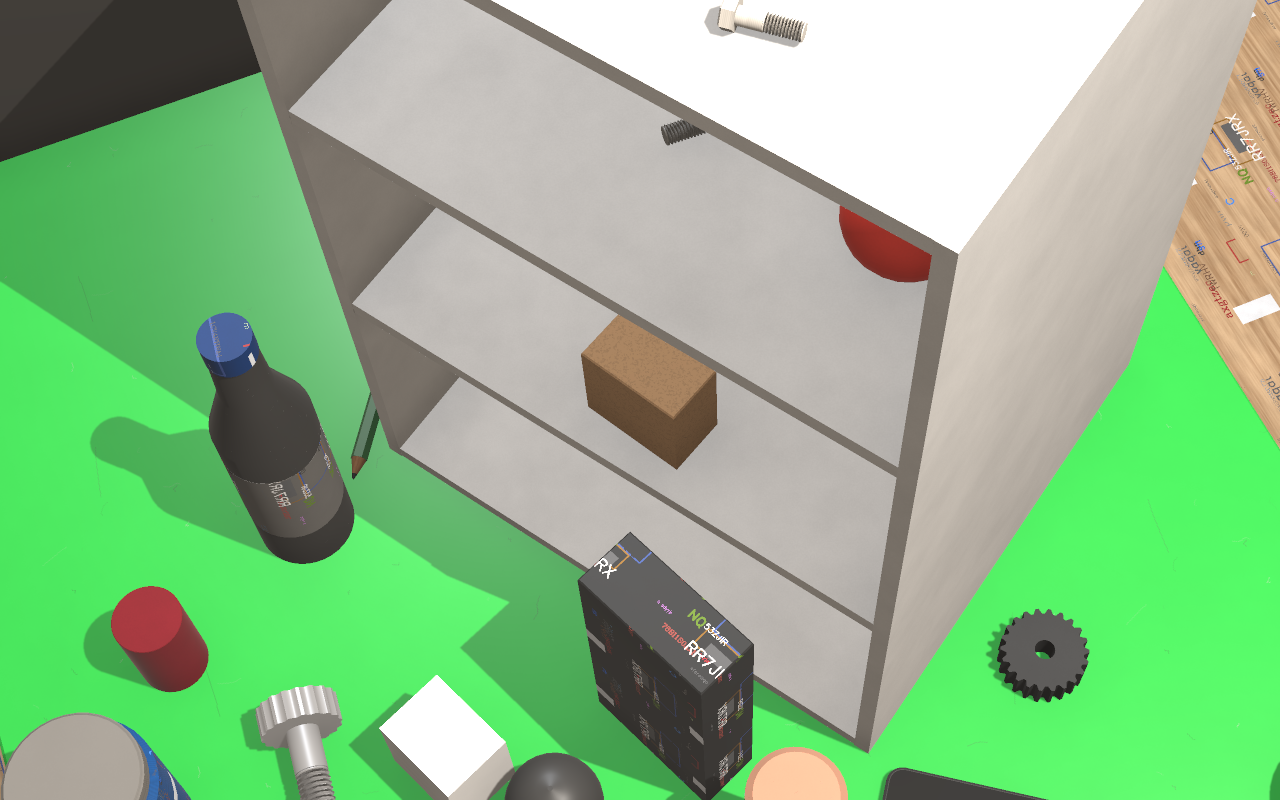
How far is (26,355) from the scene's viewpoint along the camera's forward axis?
1.329 meters

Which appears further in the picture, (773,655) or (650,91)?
(773,655)

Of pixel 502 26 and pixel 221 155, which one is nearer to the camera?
pixel 502 26

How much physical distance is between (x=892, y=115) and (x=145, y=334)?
29.22 inches

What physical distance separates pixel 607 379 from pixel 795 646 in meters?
0.257

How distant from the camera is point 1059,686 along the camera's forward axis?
1172mm

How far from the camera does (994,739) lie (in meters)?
1.177

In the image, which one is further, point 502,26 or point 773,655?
point 773,655

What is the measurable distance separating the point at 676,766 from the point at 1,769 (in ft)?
3.787

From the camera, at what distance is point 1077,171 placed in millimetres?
802

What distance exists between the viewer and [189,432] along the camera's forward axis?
1.296 m

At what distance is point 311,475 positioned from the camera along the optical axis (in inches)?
45.82

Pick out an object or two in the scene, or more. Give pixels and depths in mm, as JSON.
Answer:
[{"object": "bolt", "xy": [759, 21], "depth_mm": 734}]

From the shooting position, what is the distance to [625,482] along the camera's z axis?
4.118 feet

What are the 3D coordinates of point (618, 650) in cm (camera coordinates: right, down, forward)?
(-1.1, 13.3, 107.1)

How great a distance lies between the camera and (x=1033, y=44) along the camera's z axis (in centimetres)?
73.5

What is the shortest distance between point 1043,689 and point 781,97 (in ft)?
1.824

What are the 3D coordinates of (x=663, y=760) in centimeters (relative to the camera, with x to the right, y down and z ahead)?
(1.4, 21.0, 117.3)
